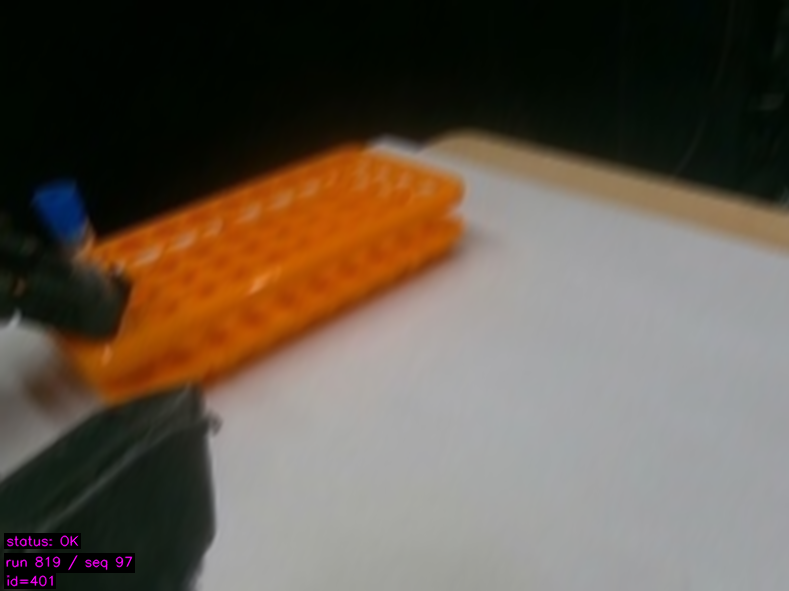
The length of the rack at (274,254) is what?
About 9.5in
